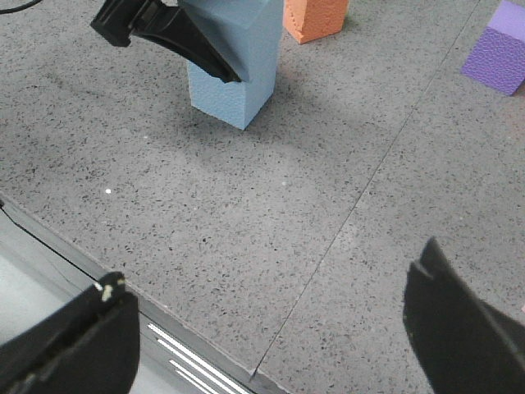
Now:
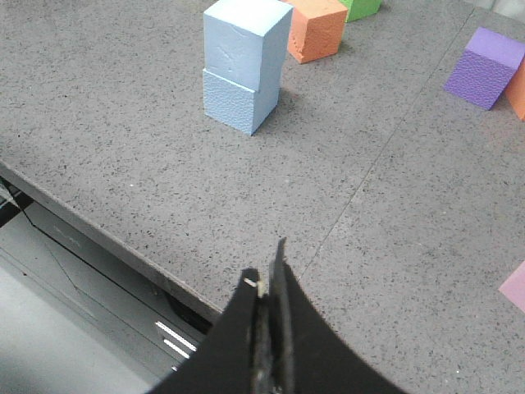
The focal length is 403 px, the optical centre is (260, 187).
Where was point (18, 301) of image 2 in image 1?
[15, 287]
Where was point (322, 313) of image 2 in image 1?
[323, 341]
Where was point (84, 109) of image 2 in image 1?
[56, 102]
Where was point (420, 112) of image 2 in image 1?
[434, 99]
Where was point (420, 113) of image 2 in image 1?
[434, 100]
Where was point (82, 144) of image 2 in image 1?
[53, 144]
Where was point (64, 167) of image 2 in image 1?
[32, 170]
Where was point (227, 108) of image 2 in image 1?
[216, 100]
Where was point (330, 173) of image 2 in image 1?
[333, 173]
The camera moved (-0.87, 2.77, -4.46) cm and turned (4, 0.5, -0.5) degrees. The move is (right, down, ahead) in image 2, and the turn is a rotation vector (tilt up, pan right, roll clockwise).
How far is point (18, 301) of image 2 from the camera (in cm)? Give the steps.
Same point in image 1: (15, 287)
Lens distortion: small
With the camera's turn undone = (15, 287) rotated by (-4, -0.5, 0.5) degrees = (4, 316)
Parallax in y = 316 - 301 = 15 px
Pixels from centre = 316 - 187 = 129 px
Depth = (focal length * move down - pixels from centre * move ahead) / parallax = (403 * 2.77 - 129 * (-4.46)) / 15 = (1116.31 - (-575.34)) / 15 = 1691.65 / 15 = 112.8 cm
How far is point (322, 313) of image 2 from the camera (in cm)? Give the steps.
Same point in image 1: (323, 341)
Lens distortion: small
With the camera's turn undone = (323, 341) rotated by (-4, -0.5, 0.5) degrees = (320, 375)
Parallax in y = 375 - 313 = 62 px
Pixels from centre = 375 - 187 = 188 px
Depth = (focal length * move down - pixels from centre * move ahead) / parallax = (403 * 2.77 - 188 * (-4.46)) / 62 = (1116.31 - (-838.48)) / 62 = 1954.79 / 62 = 31.5 cm
